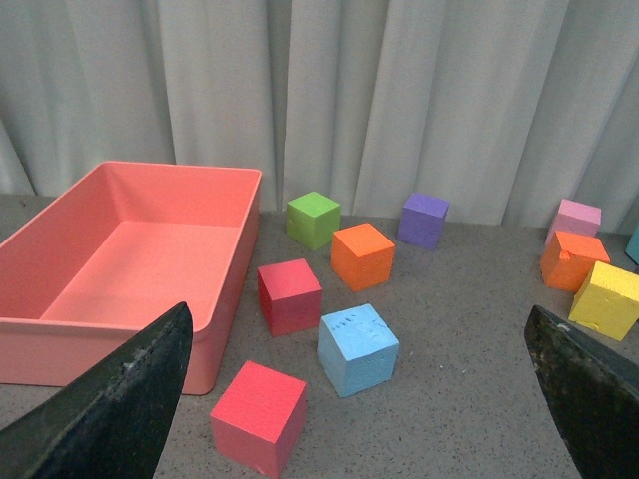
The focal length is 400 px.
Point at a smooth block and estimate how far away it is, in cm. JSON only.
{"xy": [357, 348], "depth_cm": 37.9}
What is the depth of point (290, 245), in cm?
62.4
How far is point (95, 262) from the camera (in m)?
0.558
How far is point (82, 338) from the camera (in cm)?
33.8
